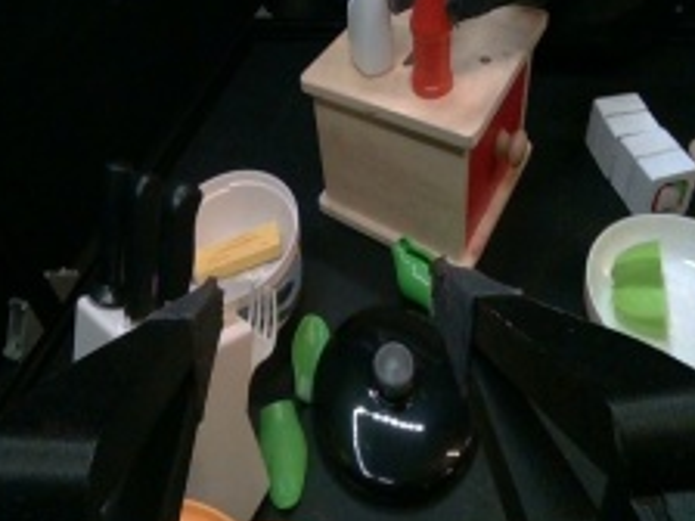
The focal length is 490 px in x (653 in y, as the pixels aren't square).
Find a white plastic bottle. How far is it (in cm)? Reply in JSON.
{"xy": [367, 13], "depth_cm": 34.4}
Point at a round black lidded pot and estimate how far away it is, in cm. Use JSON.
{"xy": [404, 404], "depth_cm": 31.3}
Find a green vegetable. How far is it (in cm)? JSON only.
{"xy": [286, 454], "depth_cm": 32.2}
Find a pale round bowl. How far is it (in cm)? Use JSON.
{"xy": [240, 234], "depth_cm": 42.3}
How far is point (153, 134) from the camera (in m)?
0.516
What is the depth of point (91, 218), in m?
0.447
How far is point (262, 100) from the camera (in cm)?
59.1
